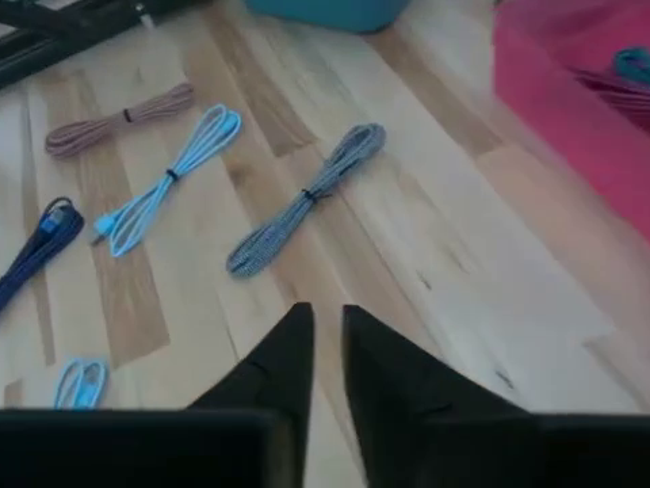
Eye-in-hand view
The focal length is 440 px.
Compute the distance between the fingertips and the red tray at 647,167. Close to 9.7 in.
